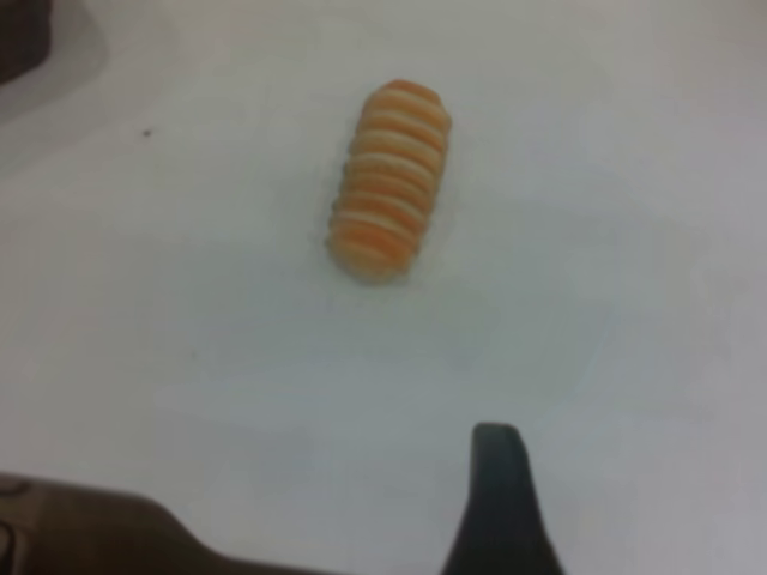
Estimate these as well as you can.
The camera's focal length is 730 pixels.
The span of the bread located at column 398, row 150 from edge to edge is 60 millimetres.
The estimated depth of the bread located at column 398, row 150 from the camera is 468 millimetres.
